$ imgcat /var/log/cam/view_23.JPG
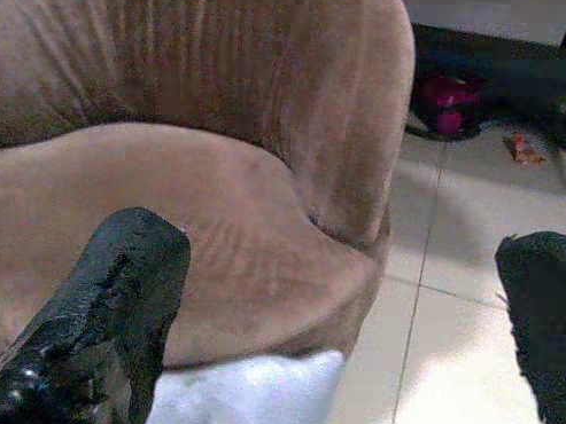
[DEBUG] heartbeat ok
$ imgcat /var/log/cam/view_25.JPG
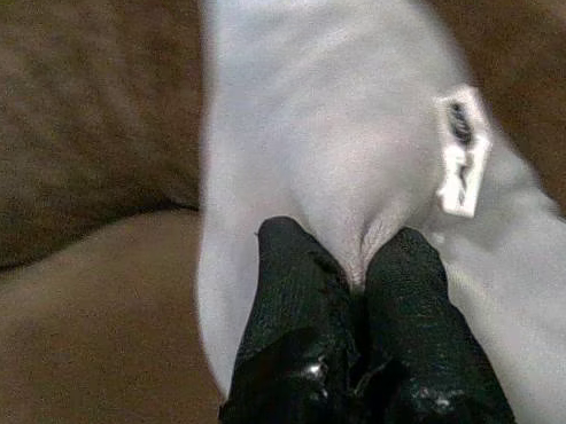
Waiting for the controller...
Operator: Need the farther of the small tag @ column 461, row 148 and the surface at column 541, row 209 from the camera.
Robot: the surface at column 541, row 209
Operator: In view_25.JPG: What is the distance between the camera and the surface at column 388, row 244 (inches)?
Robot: about 3.2 in
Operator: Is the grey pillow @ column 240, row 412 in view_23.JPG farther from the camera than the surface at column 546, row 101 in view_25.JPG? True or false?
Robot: true
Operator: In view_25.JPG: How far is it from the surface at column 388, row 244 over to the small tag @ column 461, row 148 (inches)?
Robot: about 2.2 in
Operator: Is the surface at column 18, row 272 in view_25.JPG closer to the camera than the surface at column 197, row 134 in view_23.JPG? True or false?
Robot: true
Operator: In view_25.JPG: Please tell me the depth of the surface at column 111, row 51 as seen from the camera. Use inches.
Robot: about 20.1 in
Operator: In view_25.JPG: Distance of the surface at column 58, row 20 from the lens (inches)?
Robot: about 19.7 in
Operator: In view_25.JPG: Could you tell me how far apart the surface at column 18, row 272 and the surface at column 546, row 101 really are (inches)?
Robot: about 25.0 in
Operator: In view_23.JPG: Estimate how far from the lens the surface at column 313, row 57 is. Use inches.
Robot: about 28.4 in
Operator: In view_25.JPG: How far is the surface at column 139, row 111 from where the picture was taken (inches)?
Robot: about 21.2 in
